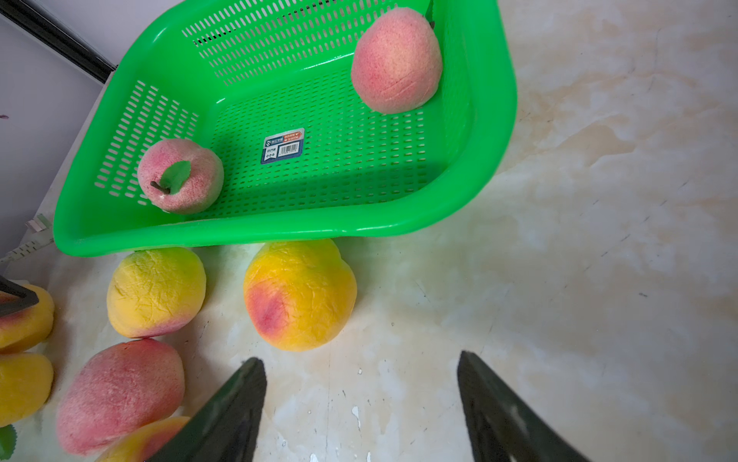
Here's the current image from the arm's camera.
[request] What's the remaining forward stroke to the green basket at (234, 72)? Reply in plain English.
[reply] It's 31.8 cm.
[request] What's the remaining forward stroke to the small label at (283, 145)? Reply in plain English.
[reply] It's 24.2 cm.
[request] The green basket at (234, 72) sits on which side of the fingers, left or right? Reply in plain English.
[reply] Left!
